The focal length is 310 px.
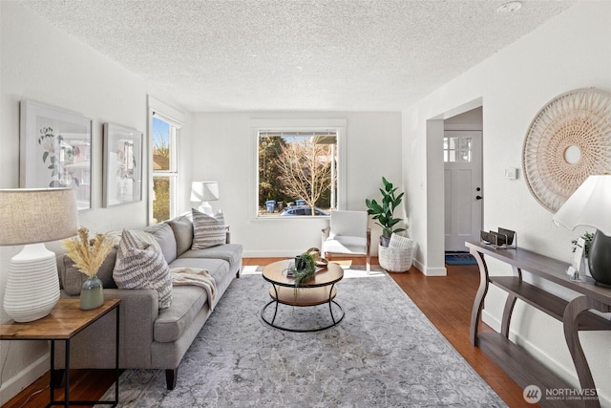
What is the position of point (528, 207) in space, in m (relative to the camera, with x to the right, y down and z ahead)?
(1.73, 0.03, 2.41)

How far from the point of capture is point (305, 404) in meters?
1.84

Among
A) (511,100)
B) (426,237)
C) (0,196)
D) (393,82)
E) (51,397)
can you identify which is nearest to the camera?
(0,196)

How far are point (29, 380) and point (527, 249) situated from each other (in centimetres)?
364

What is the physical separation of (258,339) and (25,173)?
6.67ft

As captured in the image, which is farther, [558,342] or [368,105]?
[368,105]

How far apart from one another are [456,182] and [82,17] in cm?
552

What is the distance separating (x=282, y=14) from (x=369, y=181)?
3533mm

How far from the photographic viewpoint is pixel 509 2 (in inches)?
79.4

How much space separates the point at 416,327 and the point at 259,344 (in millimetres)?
1416

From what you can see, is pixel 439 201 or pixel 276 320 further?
pixel 439 201

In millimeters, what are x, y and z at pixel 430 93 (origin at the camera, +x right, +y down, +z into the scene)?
(1656, -1472, 4121)

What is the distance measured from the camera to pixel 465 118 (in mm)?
5363

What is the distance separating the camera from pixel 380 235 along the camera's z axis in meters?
5.27

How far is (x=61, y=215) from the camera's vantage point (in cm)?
170

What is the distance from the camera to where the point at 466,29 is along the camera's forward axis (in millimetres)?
2385

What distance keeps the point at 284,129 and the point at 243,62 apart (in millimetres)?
2246

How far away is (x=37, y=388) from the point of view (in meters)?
2.01

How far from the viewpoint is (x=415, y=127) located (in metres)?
4.69

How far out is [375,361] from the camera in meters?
2.28

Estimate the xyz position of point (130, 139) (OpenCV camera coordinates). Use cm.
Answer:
(-188, -70, 333)

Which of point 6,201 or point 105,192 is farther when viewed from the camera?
point 105,192

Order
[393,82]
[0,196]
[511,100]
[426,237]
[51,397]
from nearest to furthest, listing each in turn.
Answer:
[0,196]
[51,397]
[511,100]
[393,82]
[426,237]
